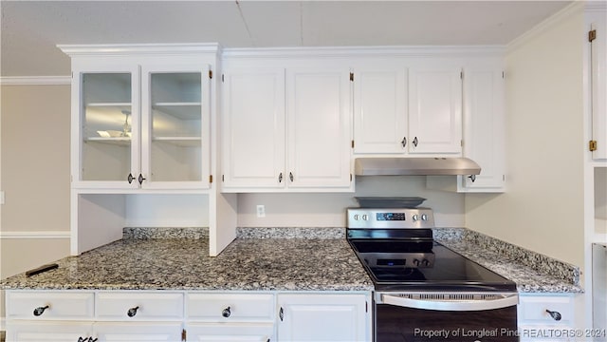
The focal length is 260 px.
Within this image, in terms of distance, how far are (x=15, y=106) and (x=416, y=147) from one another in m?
3.29

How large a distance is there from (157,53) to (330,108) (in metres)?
1.19

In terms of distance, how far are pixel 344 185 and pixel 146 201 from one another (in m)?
1.66

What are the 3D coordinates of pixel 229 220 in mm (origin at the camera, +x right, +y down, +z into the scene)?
(-561, 375, 1923)

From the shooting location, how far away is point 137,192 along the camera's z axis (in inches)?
65.9

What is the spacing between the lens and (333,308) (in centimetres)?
131

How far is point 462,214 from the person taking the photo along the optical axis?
6.93ft

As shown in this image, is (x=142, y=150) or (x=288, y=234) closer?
(x=142, y=150)

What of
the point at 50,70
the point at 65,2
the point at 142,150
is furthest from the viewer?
the point at 50,70

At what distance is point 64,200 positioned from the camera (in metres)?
2.18

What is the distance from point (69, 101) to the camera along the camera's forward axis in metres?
2.21

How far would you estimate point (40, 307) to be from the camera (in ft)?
4.32

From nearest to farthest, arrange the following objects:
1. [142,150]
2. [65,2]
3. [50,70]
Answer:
[65,2]
[142,150]
[50,70]

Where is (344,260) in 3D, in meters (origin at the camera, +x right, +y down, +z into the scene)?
(0.26, 0.56, 1.59)

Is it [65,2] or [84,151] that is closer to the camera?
[65,2]

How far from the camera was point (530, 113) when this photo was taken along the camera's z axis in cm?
152

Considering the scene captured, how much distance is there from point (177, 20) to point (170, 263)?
140 centimetres

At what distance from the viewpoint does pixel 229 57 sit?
1767 millimetres

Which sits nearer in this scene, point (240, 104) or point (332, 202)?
point (240, 104)

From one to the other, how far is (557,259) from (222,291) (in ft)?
5.75

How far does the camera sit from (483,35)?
5.16ft

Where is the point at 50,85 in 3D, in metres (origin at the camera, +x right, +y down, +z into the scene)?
(-2.16, -0.73, 2.19)

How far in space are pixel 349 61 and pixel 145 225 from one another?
2086 mm
